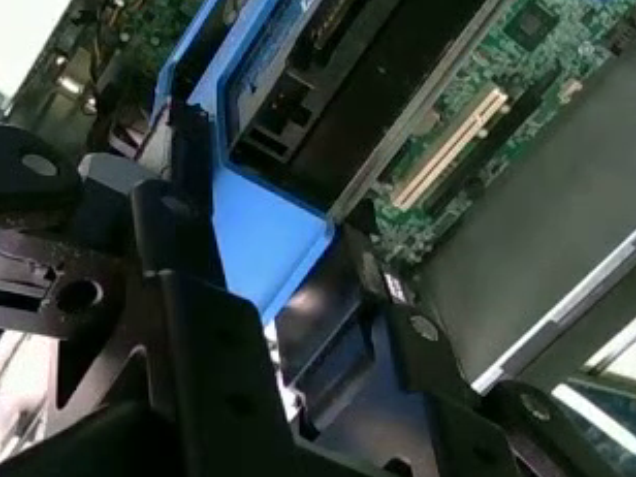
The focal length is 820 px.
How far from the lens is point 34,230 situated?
0.10 meters

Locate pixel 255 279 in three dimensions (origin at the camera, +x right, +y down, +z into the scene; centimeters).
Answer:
(-1.2, 0.8, 15.2)

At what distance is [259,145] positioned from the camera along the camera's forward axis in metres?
0.15

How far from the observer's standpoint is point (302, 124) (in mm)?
147

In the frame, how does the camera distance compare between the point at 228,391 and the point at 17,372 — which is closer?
the point at 228,391

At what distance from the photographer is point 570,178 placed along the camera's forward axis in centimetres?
42.8

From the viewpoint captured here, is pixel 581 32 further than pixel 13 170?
Yes

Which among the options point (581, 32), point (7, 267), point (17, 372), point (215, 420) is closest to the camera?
point (215, 420)

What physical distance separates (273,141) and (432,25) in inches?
1.32

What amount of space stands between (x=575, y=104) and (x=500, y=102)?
4.4 cm

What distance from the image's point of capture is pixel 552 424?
12.2 centimetres

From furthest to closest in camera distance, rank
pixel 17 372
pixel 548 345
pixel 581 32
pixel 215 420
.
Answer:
pixel 17 372 → pixel 581 32 → pixel 548 345 → pixel 215 420

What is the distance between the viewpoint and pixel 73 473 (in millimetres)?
71

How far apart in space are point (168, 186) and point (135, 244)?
0.051ft

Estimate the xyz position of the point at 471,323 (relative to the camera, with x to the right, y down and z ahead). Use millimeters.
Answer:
(75, 42, 418)

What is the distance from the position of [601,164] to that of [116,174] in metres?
0.34

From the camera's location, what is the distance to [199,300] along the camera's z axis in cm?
9.3

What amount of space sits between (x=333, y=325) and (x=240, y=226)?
27 millimetres

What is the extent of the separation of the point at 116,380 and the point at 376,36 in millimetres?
80

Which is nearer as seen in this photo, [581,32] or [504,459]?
[504,459]

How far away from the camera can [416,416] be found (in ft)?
0.34

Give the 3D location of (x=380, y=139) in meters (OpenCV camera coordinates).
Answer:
(0.011, -0.018, 0.150)

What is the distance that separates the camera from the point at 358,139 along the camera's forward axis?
149 millimetres
